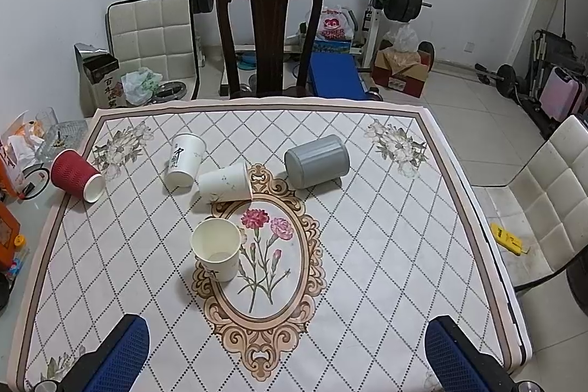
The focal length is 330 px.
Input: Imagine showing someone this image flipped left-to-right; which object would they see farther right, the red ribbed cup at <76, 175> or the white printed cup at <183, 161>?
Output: the red ribbed cup
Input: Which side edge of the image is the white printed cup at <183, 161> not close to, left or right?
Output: right
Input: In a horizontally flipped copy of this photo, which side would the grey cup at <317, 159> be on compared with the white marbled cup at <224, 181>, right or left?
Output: left
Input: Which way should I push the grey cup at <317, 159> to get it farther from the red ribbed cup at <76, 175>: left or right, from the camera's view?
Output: right
